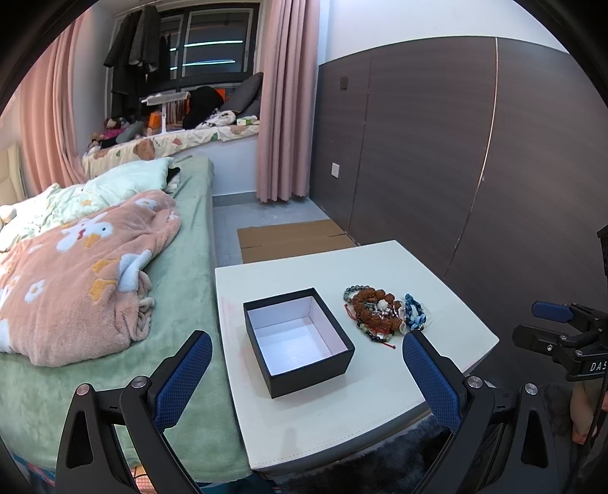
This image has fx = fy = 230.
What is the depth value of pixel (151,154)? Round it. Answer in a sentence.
It's 131 cm away.
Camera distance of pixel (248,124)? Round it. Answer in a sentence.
That's 150 cm.
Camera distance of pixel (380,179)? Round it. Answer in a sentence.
That's 109 cm.
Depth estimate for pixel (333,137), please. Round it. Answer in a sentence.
It's roughly 143 cm from the lens.
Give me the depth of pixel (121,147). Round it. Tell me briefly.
Roughly 118 cm.
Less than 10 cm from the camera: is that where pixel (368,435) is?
No.
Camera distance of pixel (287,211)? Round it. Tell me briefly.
Maybe 177 cm.
